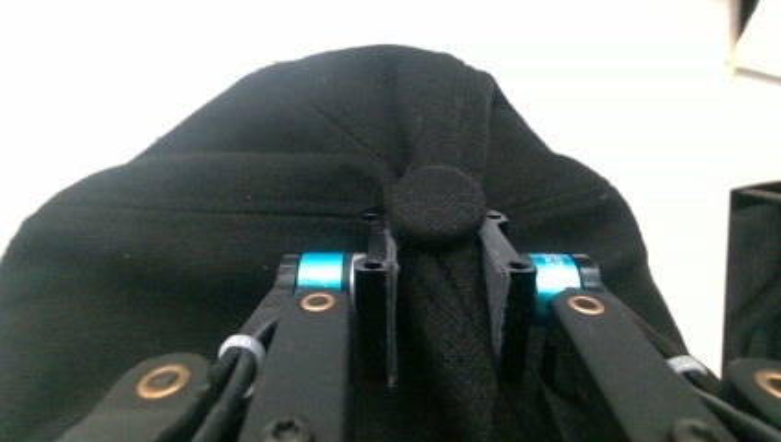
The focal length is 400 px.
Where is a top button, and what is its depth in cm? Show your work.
Location: (435, 203)
Edge pixels: (393, 204), (485, 204)
Size in pixels = 485 - 393 = 92 px
True size ~ 2.3 cm
Depth = focal length * true size / size in pixels = 400 * 2.3 / 92 = 10.0 cm
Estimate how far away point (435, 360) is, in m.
0.09
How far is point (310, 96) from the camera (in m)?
0.16
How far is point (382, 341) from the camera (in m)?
0.09
